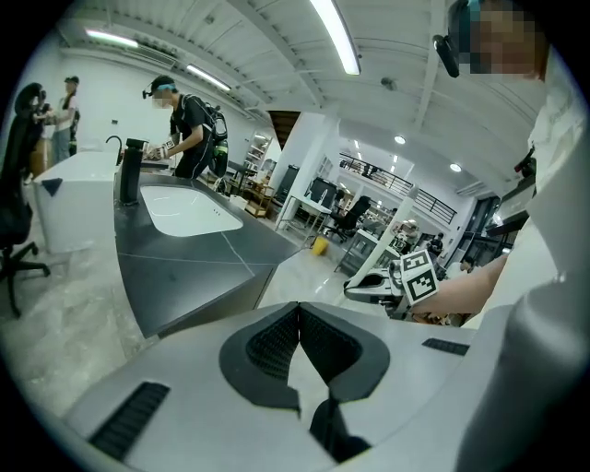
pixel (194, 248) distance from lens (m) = 0.26
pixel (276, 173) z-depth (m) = 3.06
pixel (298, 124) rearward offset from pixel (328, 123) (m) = 0.48
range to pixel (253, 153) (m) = 4.59
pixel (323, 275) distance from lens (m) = 1.93
